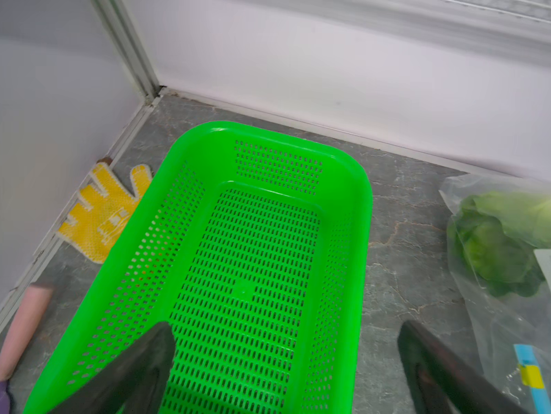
How far away from the viewer does pixel [45, 147] sit? In cm, please. Roughly is fine.
Around 37 centimeters.
Farther one, pixel [114, 43] or the green basket at pixel [366, 200]?
Pixel [114, 43].
Measure the straight-line distance from pixel [45, 147] to the green basket at pixel [366, 200]. In cm, please. Roughly is fine.
Around 48 centimeters.
So how far away from us is pixel [35, 270] in this picture? In cm, please. Roughly is fine.
Around 37 centimeters.
